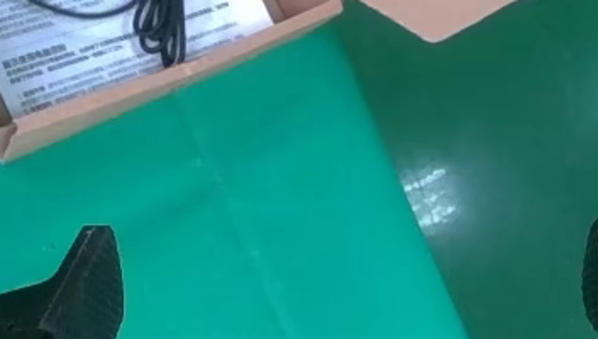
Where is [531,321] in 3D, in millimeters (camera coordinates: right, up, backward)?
(149, -97, -468)

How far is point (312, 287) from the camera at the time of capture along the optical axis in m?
0.396

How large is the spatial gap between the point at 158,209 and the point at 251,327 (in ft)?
0.251

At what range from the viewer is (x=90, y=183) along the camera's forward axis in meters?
0.349

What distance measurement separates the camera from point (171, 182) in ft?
1.209

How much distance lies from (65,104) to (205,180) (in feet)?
0.283

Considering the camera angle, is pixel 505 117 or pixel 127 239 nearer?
pixel 127 239

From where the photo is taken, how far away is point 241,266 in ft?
1.239

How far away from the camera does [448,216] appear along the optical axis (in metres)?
0.450

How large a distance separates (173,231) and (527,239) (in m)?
0.240

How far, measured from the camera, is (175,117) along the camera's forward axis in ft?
1.232

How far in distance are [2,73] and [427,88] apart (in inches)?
9.69

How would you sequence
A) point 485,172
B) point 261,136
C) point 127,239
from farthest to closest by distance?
1. point 485,172
2. point 261,136
3. point 127,239

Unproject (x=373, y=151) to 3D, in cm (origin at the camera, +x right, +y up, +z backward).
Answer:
(4.3, 1.0, -43.1)

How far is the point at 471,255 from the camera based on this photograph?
0.454 meters

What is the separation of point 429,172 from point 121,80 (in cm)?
19.1

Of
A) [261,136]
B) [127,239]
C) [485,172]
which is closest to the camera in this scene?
[127,239]

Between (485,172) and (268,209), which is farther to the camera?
(485,172)

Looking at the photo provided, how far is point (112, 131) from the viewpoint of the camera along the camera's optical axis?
359mm

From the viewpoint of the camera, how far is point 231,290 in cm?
37.3

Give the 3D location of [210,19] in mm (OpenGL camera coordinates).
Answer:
(-46, 78, -392)

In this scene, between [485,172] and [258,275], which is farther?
[485,172]

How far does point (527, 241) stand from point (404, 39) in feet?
0.502
